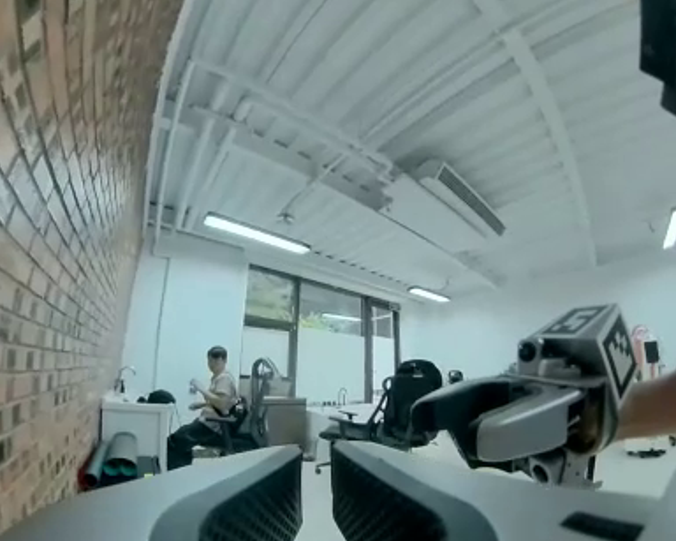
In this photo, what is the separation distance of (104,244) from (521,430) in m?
1.52

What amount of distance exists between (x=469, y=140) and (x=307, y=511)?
129.74 inches

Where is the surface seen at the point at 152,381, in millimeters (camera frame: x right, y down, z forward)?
(-2050, 1175, 2353)

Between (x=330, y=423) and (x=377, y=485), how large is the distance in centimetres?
316.0

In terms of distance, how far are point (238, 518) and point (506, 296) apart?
18.172 ft

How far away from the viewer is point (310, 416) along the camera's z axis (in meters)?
3.15

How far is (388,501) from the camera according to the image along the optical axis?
60 millimetres

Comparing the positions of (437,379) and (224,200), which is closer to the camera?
(437,379)

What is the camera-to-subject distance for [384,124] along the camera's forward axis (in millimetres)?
1905

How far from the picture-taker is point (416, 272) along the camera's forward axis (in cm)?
468.7

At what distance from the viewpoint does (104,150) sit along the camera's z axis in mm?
697

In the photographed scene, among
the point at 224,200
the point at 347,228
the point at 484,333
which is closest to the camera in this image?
the point at 224,200

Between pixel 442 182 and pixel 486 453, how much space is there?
2.38m

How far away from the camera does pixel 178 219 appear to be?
2.74 m

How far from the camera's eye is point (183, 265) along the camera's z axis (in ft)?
9.96

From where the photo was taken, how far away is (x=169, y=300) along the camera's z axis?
2789 mm

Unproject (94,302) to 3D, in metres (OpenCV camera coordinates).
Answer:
(-1.152, 0.111, 0.966)

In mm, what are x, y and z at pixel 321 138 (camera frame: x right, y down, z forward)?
(-108, -944, 1833)

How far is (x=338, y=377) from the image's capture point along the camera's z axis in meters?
4.26

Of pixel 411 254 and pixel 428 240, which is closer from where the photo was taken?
pixel 428 240

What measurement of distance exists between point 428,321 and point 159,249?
493.9cm

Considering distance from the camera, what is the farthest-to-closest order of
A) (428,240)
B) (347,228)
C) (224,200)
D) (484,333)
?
(484,333) → (347,228) → (428,240) → (224,200)

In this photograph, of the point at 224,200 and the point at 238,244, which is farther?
the point at 238,244
